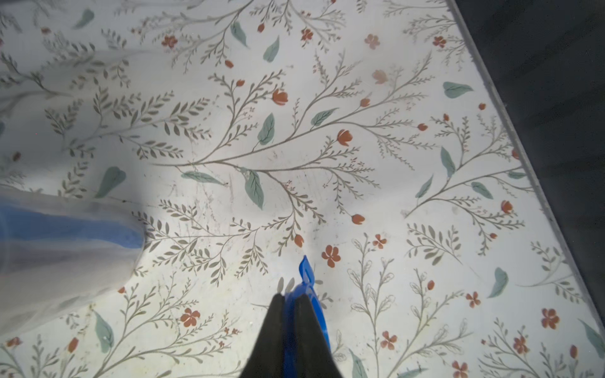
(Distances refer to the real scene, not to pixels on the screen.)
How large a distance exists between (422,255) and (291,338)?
178 mm

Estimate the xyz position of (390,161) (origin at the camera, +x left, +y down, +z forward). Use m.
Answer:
(-0.098, -0.022, 0.213)

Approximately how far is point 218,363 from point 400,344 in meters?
0.156

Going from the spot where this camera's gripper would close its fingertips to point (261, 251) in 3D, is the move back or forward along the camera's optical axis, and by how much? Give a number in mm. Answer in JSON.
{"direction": "forward", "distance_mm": 97}

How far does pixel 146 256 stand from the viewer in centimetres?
18.7

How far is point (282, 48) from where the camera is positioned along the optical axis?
230 millimetres

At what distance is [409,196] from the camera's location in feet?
0.681

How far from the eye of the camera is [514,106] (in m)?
0.259

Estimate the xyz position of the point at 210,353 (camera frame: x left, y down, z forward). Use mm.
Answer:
(69, 130, 176)

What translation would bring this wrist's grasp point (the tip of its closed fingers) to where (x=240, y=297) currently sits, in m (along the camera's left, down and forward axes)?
(0.047, 0.040, 0.090)

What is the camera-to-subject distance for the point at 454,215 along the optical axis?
20.7cm

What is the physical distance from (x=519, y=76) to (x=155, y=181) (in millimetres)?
417

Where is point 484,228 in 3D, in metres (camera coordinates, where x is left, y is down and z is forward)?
(-0.187, 0.039, 0.206)

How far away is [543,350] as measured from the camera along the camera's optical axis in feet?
0.620

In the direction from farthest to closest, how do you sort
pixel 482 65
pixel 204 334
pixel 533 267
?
pixel 482 65 → pixel 533 267 → pixel 204 334

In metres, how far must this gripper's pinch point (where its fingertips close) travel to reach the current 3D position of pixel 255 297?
0.104

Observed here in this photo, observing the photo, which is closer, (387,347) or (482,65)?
(387,347)

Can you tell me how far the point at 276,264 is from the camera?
191 mm

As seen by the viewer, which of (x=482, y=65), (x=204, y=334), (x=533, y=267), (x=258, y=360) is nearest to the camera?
(x=258, y=360)

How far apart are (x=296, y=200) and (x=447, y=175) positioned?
154mm

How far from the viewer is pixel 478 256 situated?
201mm

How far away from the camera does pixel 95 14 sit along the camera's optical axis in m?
0.226

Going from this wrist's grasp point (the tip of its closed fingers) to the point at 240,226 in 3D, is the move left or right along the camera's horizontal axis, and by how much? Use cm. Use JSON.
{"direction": "left", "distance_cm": 4.9}

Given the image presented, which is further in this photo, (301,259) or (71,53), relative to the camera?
(71,53)

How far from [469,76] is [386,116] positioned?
0.109 m

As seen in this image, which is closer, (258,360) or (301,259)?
(258,360)

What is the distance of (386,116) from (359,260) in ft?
0.458
